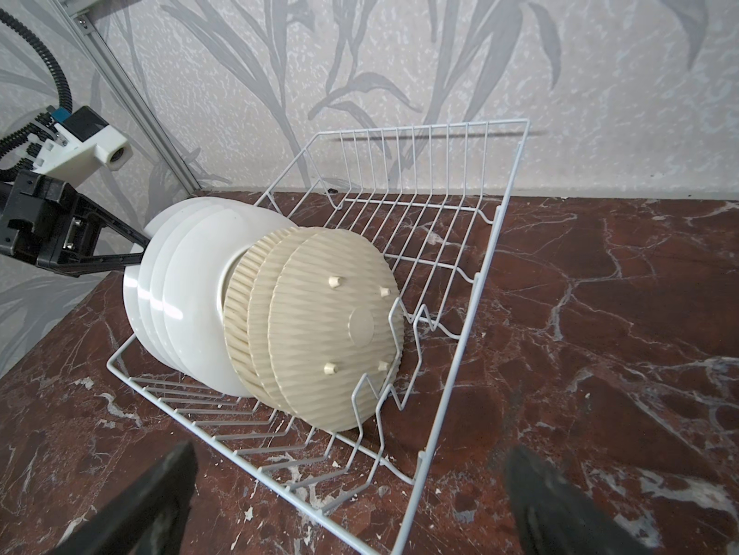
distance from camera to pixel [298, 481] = 30.8 cm
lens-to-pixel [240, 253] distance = 27.4 cm
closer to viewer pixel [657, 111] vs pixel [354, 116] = pixel [657, 111]
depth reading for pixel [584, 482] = 26.5 cm
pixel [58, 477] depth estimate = 36.8 cm
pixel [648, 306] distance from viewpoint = 34.7 cm
